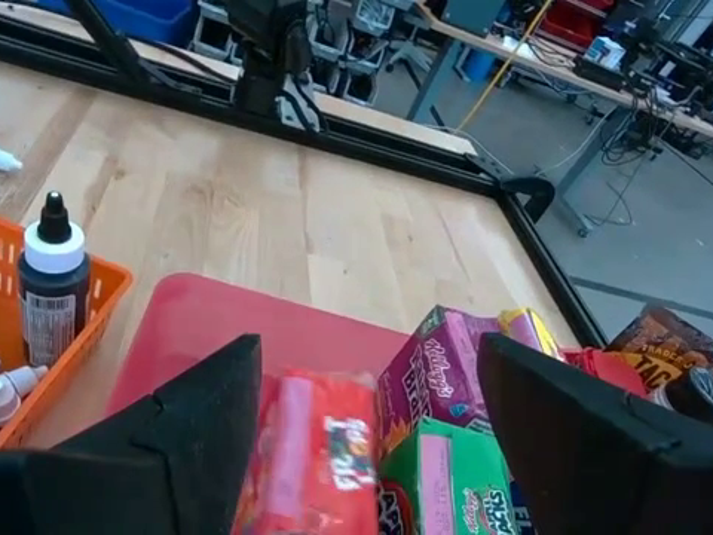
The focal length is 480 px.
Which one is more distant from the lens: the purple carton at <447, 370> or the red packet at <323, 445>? The purple carton is more distant.
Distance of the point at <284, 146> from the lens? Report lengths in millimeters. 594 millimeters, roughly.
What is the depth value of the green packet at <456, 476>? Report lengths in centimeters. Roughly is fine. 19 centimeters or so.
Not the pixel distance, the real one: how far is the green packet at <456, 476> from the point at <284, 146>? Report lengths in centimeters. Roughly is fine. Straight line: 48 centimeters.
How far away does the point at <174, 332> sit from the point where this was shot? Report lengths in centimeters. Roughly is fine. Around 32 centimeters.
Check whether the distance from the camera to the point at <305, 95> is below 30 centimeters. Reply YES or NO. NO.
